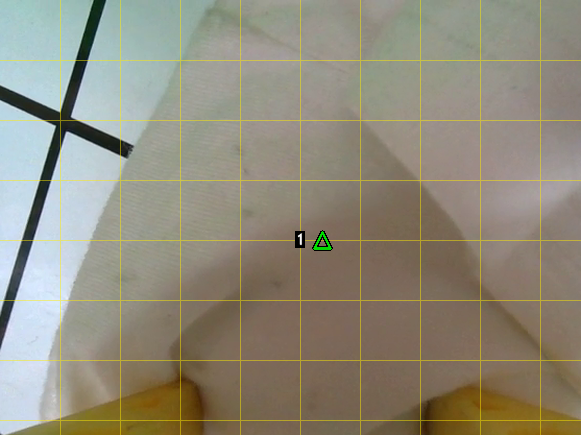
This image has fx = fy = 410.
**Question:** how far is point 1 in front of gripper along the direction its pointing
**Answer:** 19mm

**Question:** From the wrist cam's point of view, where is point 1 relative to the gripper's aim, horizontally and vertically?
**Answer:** right by 1mm, up by 32mm

